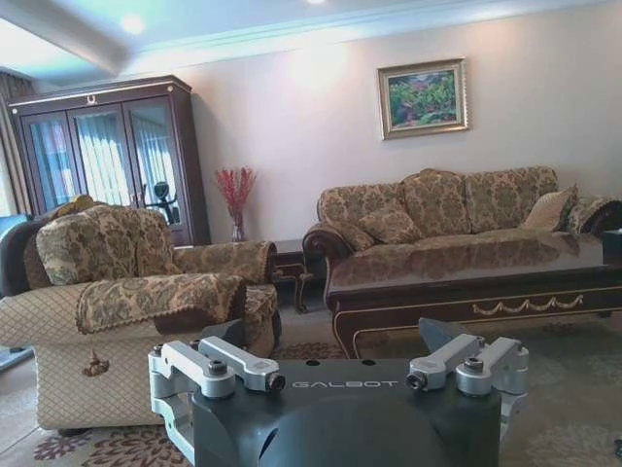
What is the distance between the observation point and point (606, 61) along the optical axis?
3.35 meters

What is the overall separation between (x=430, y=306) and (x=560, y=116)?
283.8 centimetres

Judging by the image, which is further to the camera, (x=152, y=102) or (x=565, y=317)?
(x=152, y=102)

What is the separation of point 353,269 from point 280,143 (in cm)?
197.6

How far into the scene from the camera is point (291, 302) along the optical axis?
3.38 meters

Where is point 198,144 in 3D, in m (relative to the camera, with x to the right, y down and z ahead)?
(-1.116, -0.922, 3.729)

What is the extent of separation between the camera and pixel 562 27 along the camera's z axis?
3349mm

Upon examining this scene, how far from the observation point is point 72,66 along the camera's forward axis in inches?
134.11

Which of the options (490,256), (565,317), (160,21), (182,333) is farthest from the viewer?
(160,21)

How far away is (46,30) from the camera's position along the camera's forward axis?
9.445ft

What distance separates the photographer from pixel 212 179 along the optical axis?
3.77m

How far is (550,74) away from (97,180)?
4.20m

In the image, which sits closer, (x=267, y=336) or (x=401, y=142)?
(x=267, y=336)

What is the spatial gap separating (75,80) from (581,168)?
4.86 meters

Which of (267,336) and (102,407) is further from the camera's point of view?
(267,336)

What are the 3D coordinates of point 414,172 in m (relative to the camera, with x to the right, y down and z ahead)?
(0.955, -0.626, 3.614)

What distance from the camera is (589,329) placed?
2152 millimetres

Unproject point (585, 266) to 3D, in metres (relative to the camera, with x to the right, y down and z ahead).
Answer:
(1.133, 0.112, 1.584)

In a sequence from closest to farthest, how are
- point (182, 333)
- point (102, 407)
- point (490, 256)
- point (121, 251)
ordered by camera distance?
point (182, 333)
point (102, 407)
point (121, 251)
point (490, 256)

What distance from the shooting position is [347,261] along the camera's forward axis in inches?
92.78

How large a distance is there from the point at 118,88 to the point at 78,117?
48.3 cm

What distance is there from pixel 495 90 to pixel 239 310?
10.319ft

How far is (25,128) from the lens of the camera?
3.44 metres
